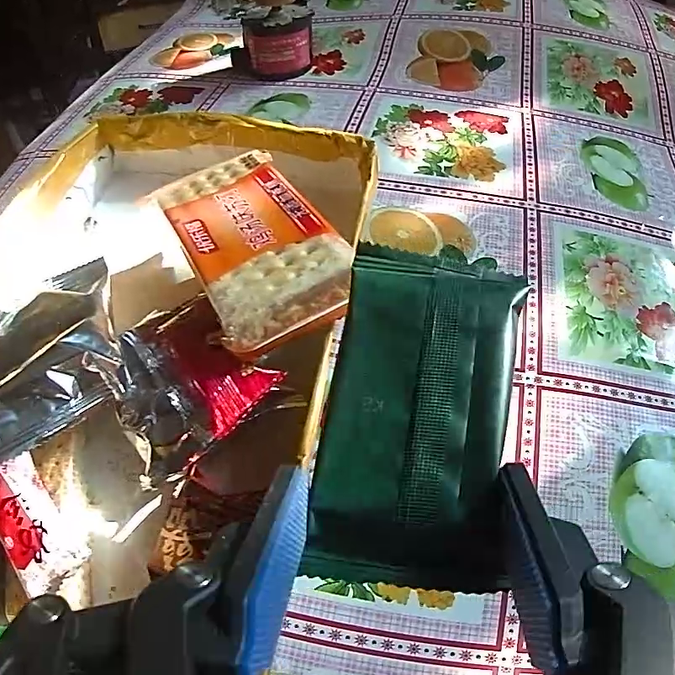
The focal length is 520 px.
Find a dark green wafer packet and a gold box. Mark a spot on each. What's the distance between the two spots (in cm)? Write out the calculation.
Dark green wafer packet: at (417, 409), depth ≈ 12.4 cm
Gold box: at (337, 149), depth ≈ 27.1 cm
Gap across the image ≈ 13.1 cm
Depth gap = 27.1 - 12.4 = 14.7 cm
Straight-line distance = √(gap across the image² + depth gap²) = √(13.1² + 14.7²) = 19.7 cm
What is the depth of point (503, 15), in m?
0.403
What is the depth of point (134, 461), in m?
0.191
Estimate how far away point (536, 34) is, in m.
0.392
